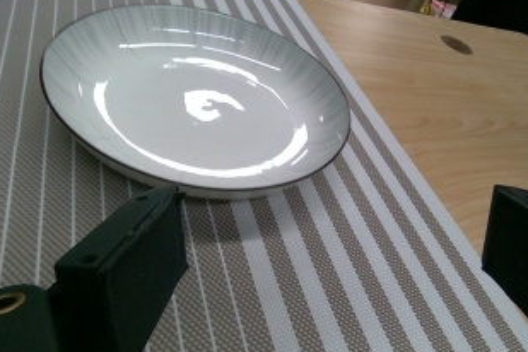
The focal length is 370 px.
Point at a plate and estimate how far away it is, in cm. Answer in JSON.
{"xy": [190, 96], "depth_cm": 25.3}
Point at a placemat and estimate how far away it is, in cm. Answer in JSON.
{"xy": [335, 293], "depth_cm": 18.8}
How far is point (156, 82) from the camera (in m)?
0.252
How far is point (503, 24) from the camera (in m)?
1.393
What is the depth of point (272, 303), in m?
0.174
